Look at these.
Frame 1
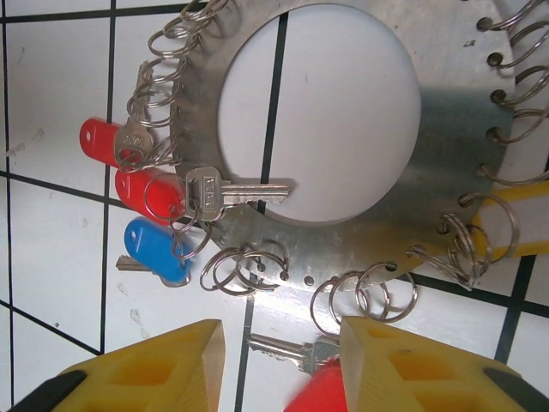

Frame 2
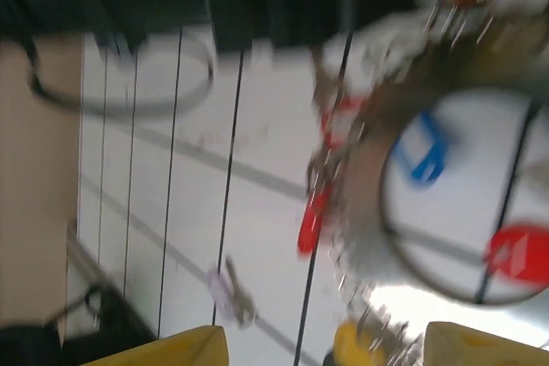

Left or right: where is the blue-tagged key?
right
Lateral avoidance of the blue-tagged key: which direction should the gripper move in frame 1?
right
